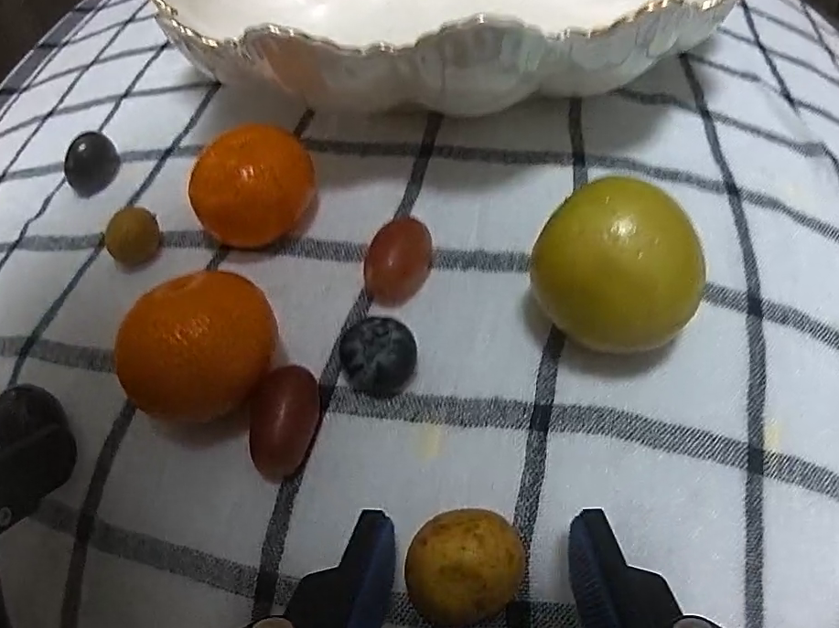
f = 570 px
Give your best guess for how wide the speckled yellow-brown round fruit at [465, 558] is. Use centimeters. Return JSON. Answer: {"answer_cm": 2.6}
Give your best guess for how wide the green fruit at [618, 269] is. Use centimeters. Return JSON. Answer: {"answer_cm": 4.3}
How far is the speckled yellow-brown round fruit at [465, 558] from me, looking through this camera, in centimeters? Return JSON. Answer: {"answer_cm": 11.2}
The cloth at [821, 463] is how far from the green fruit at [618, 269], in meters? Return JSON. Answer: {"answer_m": 0.084}
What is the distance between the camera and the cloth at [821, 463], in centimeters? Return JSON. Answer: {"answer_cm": 14.0}
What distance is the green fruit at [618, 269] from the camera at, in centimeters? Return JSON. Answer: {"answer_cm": 12.9}
